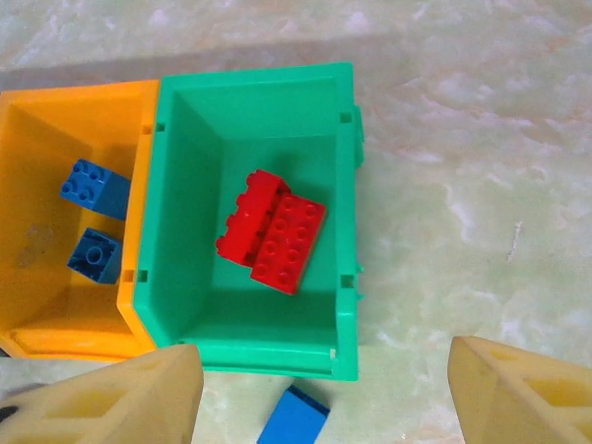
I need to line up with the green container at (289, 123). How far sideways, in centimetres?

Left: 2.2 centimetres.

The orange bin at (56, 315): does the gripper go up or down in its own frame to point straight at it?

Down.

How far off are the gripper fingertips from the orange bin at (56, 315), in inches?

11.1 inches.

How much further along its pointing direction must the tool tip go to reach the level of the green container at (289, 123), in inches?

8.1 inches.

